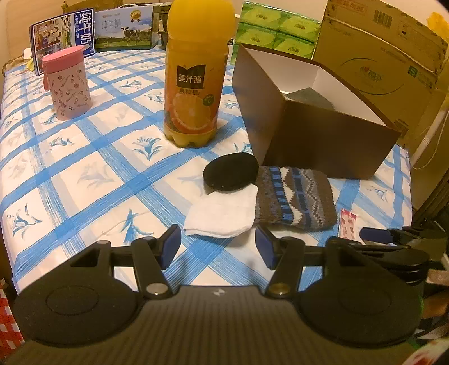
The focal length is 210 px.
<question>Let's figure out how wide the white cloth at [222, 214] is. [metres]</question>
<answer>Roughly 0.077 metres</answer>
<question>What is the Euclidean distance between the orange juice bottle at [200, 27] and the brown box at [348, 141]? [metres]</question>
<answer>Roughly 0.248 metres</answer>
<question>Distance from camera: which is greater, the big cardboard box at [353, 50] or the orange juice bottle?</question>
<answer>The big cardboard box</answer>
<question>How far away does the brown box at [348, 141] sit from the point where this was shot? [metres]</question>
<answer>Roughly 0.256 metres</answer>
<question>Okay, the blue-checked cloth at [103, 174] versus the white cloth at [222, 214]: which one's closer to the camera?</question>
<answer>The white cloth</answer>
